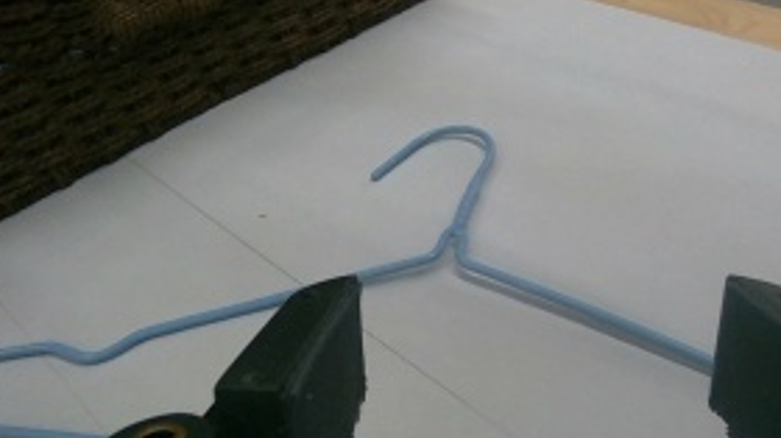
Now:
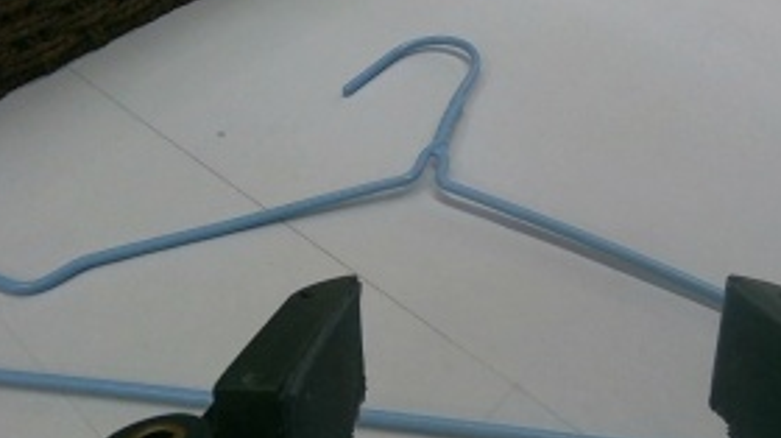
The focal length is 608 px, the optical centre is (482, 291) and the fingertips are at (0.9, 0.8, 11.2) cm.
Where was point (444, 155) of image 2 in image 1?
[463, 235]
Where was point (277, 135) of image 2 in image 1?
[313, 217]
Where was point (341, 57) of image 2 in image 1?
[370, 145]
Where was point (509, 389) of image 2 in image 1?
out of view
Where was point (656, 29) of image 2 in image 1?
[656, 115]
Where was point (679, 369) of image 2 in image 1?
[681, 433]
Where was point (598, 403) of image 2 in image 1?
out of view
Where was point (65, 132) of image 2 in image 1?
[124, 216]
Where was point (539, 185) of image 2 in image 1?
[550, 263]
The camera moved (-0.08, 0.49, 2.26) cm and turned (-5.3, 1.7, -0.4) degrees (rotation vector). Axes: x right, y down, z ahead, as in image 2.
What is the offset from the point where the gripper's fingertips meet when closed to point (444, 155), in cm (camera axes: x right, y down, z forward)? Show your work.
Same point in image 1: (463, 235)
Lens distortion: small
Corrected for the turn = (463, 235) rotated by (5.3, -1.7, 0.4) degrees = (445, 177)
Shift in y = 177 - 155 = 22 px
Pixels from centre = 177 - 291 = -114 px
Depth = (focal length · move down - pixels from centre · move ahead) / shift = (608 · 0.49 - (-114) · 2.26) / 22 = (297.92 - (-257.64)) / 22 = 555.56 / 22 = 25.3 cm
Right of the camera = (x - centre x) · depth / focal length = (444 - 482) · 25.3 / 608 = -1.6 cm
Down from the camera = (y - centre y) · depth / focal length = (155 - 291) · 25.3 / 608 = -5.7 cm
From the fingertips = (right, down, depth) - fingertips = (-1.6, -5.7, 25.3) - (0.9, 0.8, 11.2) = (-2.5, -6.5, 14.1) cm
Between the fingers? no
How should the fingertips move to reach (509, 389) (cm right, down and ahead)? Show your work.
Same point in image 1: out of view, so can't triangulate
Estimated depth ≈ 18.6 cm
Right of the camera = (x - centre x) · depth / focal length = (509 - 482) · 18.6 / 608 = 0.8 cm
Down from the camera = (y - centre y) · depth / focal length = (389 - 291) · 18.6 / 608 = 3.0 cm
From the fingertips = (right, down, depth) - fingertips = (0.8, 3.0, 18.6) - (0.9, 0.8, 11.2) = (-0.1, 2.2, 7.4) cm
Between the fingers? no
